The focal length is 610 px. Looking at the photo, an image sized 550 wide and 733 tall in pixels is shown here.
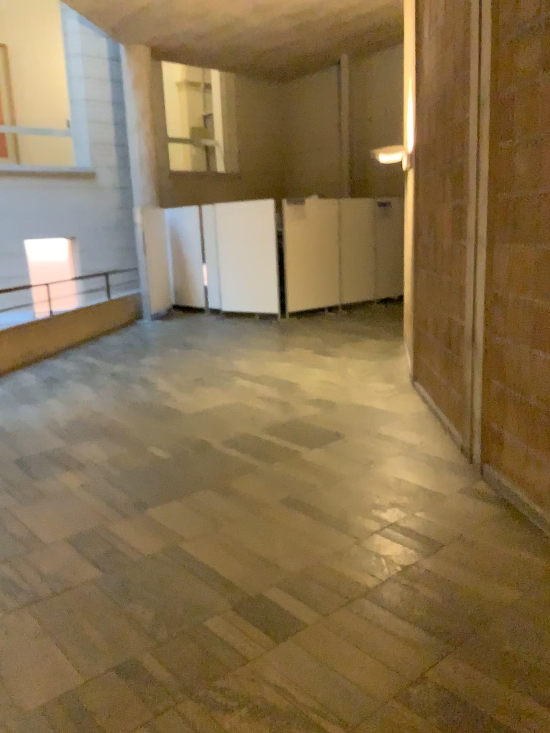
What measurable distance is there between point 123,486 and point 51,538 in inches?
24.5

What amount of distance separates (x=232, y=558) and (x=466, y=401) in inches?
69.5

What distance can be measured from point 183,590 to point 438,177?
308 centimetres

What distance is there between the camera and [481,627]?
2.24 metres

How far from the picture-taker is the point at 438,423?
4.40m

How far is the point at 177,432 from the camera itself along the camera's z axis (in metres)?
4.48

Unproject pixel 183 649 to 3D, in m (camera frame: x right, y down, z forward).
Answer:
(-0.32, 1.04, 2.19)

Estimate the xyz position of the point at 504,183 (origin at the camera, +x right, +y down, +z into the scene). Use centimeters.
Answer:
(117, -89, 312)

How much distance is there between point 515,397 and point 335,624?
5.04 ft

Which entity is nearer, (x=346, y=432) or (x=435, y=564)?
(x=435, y=564)

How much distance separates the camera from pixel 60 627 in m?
2.34

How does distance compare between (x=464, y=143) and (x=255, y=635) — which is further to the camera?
(x=464, y=143)

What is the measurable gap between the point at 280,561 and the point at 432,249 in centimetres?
262

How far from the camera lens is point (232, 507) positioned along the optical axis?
3.29 m

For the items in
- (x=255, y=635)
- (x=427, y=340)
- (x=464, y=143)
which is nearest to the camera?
(x=255, y=635)

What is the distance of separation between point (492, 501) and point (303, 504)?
3.26ft

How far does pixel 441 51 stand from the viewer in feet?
12.6

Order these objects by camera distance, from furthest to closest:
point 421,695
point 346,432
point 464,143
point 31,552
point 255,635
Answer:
point 346,432 > point 464,143 > point 31,552 > point 255,635 > point 421,695

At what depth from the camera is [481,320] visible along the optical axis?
136 inches

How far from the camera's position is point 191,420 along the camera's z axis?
4.72 metres

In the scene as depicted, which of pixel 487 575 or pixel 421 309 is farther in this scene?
pixel 421 309

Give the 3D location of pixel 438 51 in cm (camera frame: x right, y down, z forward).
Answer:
(105, -196, 392)

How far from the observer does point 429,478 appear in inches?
139
